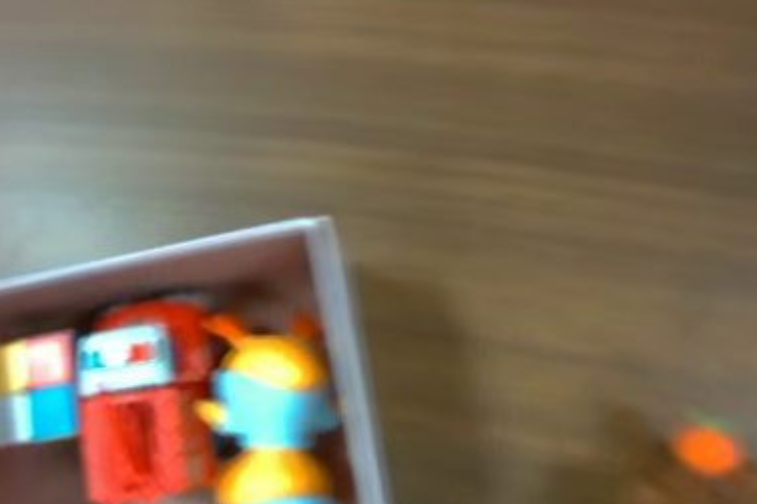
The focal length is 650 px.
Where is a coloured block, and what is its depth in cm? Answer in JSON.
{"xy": [1, 360], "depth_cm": 31.0}
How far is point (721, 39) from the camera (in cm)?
34.7
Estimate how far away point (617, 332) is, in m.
0.334
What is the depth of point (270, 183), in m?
0.366
